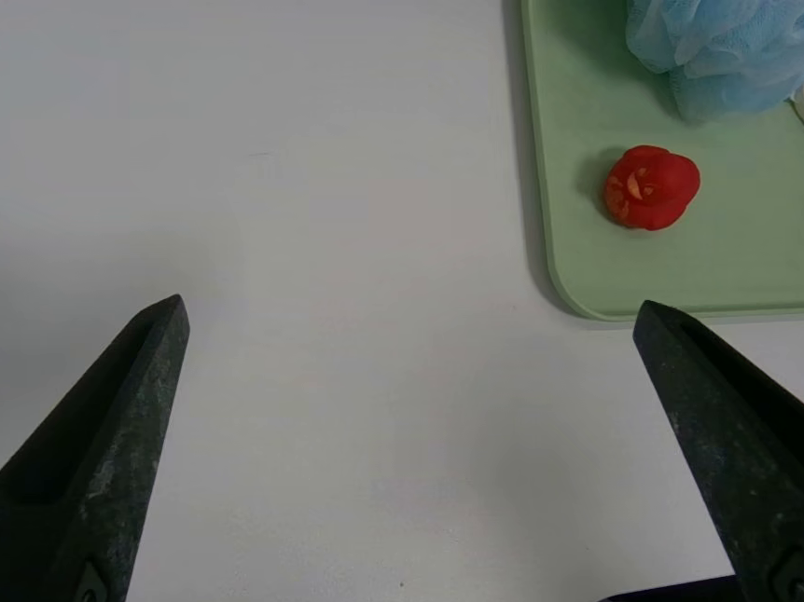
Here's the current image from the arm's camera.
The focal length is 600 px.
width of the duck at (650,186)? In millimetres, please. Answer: 45 mm.
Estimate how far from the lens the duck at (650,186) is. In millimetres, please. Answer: 314 mm.
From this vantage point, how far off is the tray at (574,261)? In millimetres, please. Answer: 326 mm.
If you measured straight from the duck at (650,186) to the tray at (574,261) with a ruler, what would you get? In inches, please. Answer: 2.1 in.
